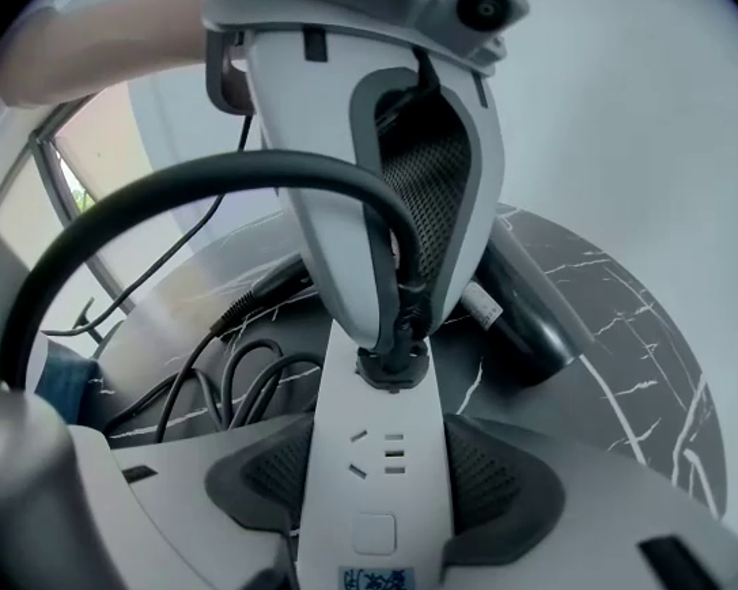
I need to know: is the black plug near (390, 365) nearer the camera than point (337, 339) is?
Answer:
yes
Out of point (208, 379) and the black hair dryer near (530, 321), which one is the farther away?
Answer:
Point (208, 379) lies farther out.
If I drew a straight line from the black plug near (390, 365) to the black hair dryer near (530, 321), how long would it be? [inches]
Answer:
Somewhere around 3.0 inches.
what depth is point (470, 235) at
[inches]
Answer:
About 3.4 inches from the camera.
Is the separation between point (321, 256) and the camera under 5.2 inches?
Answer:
yes
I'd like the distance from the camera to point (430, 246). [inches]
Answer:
3.5 inches.
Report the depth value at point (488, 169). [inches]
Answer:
It's 3.1 inches away.
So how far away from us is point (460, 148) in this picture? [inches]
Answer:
Estimated at 3.0 inches.
